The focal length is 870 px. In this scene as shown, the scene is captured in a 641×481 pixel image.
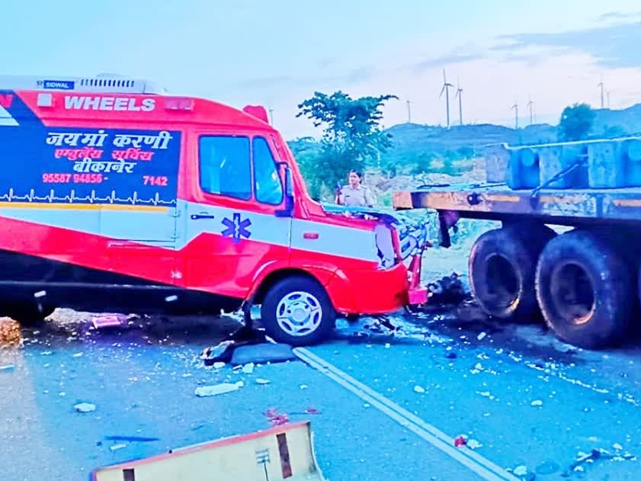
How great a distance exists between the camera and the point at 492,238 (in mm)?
9559

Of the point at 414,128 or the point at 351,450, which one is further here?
the point at 414,128

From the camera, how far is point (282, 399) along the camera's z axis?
6526mm

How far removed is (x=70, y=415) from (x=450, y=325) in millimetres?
4394

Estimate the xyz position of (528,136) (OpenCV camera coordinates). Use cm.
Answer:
(1249, -627, 5153)

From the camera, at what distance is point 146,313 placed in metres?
8.49

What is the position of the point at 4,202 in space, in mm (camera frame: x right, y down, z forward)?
(-2906, -351, 8094)

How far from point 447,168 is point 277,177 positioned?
2912 centimetres

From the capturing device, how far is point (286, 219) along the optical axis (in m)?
8.07

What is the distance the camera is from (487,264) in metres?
9.62

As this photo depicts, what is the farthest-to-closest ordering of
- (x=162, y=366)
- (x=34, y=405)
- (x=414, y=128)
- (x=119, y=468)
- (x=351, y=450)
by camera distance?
1. (x=414, y=128)
2. (x=162, y=366)
3. (x=34, y=405)
4. (x=351, y=450)
5. (x=119, y=468)

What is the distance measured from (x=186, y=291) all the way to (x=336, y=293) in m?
1.42

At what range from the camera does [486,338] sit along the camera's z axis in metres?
8.60

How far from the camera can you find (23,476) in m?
5.10

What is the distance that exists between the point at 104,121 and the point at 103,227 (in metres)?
0.99

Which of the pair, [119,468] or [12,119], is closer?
[119,468]

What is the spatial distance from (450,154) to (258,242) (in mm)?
40052

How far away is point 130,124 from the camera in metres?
8.14

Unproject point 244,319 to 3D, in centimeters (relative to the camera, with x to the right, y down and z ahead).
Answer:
(-82, 86, 937)

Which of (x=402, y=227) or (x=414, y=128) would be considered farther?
(x=414, y=128)

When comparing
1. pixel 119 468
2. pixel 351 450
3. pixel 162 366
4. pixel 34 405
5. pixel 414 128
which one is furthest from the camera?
pixel 414 128

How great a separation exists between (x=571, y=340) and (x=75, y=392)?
14.7 ft

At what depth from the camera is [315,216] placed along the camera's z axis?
814 cm
